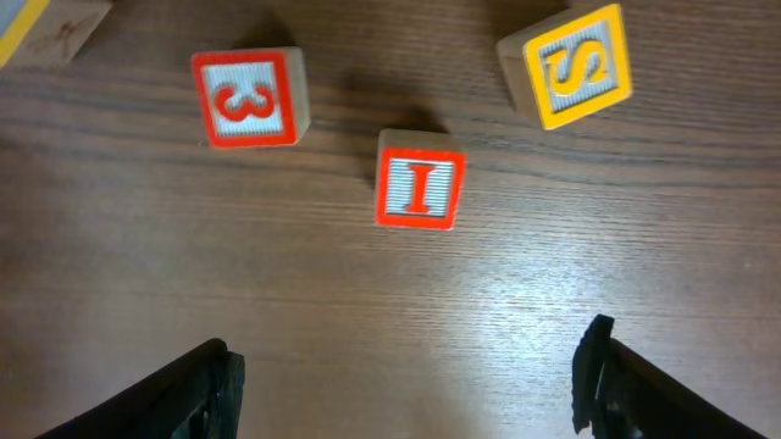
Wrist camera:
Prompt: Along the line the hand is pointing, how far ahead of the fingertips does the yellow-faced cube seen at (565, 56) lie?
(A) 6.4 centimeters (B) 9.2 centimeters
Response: (A) 6.4 centimeters

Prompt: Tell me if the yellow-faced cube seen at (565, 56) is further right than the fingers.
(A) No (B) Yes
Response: (B) Yes

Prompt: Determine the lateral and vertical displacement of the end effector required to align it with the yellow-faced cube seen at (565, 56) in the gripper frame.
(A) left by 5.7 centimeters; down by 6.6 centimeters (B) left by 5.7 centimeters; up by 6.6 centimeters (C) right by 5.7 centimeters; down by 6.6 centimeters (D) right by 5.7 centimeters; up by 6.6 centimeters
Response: (D) right by 5.7 centimeters; up by 6.6 centimeters

